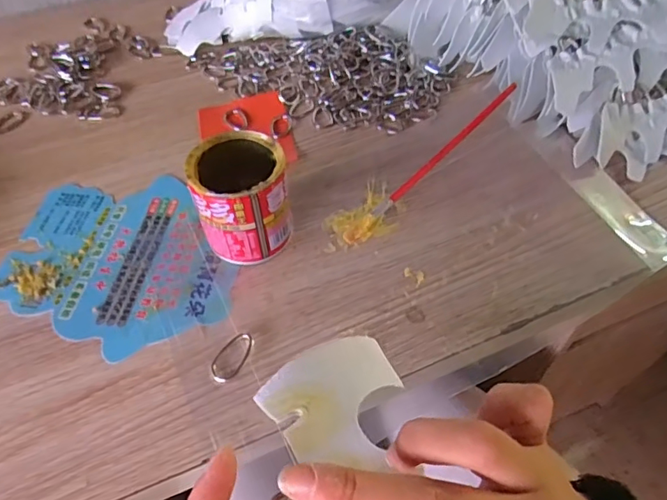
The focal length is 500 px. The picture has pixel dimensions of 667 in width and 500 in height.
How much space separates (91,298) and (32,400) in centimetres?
7.4

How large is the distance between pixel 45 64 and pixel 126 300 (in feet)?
1.088

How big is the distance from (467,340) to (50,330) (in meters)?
0.273

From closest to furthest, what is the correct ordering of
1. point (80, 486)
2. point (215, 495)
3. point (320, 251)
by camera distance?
point (215, 495), point (80, 486), point (320, 251)

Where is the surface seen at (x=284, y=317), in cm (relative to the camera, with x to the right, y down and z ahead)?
(-3.2, 4.5, 33.7)

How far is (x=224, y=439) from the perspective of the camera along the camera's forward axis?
28.7cm

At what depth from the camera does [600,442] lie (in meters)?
0.924

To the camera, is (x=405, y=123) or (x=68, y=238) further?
(x=405, y=123)

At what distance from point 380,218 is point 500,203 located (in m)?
0.096

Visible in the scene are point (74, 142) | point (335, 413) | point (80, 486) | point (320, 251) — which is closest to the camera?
point (335, 413)

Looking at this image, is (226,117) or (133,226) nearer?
(133,226)

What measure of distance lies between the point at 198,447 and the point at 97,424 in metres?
0.062

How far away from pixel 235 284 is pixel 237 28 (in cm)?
31.7

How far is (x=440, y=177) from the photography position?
40.8cm

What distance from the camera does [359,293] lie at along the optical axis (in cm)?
34.8

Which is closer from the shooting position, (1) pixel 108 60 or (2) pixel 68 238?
(2) pixel 68 238

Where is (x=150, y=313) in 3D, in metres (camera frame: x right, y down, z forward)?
(-0.123, 0.043, 0.339)

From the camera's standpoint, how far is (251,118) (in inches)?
18.14

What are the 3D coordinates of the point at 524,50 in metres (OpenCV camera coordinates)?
(0.158, -0.166, 0.418)

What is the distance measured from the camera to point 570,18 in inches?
16.24

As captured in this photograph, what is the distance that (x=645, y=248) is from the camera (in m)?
0.363

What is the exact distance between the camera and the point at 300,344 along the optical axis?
0.325 m

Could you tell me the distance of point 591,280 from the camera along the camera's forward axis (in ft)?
1.155
